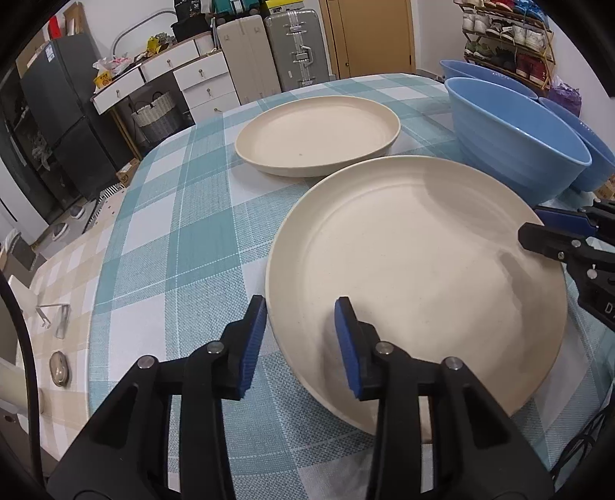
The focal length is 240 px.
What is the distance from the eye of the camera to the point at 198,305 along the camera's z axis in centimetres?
18.0

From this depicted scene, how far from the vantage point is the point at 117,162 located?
1500 mm

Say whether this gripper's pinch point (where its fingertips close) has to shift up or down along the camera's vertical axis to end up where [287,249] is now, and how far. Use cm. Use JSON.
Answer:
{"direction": "up", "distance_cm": 2.8}

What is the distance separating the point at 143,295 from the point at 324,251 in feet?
0.607

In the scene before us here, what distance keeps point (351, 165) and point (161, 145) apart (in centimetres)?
49.0

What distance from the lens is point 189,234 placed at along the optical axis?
23.8 centimetres

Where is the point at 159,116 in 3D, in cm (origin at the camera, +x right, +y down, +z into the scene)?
(-111.0, -96.8, 142.7)

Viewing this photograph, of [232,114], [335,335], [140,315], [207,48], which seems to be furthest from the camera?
[207,48]

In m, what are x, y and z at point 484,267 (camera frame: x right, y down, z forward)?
(0.145, 0.022, 0.145)

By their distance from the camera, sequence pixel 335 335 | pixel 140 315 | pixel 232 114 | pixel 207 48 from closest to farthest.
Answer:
pixel 335 335, pixel 140 315, pixel 232 114, pixel 207 48

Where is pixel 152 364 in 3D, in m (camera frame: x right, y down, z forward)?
(-0.053, 0.044, 0.063)

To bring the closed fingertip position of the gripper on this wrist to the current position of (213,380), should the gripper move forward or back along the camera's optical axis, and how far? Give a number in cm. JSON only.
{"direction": "back", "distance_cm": 6.7}

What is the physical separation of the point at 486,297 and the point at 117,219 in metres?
0.480

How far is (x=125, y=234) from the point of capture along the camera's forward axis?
0.884 feet

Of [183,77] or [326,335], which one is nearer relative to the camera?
[326,335]

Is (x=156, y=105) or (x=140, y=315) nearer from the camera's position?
(x=140, y=315)

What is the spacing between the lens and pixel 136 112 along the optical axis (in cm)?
135.3

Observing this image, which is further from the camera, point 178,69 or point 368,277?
point 178,69

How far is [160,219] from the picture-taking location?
0.885 feet

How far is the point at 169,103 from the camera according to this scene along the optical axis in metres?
1.461

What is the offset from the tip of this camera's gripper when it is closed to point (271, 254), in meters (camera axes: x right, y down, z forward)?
(-0.019, -0.025, 0.023)

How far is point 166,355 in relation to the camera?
154mm

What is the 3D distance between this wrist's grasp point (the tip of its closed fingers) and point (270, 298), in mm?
18

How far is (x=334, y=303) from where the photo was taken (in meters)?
0.159

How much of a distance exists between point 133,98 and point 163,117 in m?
0.575

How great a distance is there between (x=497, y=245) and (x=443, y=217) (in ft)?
0.190

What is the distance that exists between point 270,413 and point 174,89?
87.82 inches
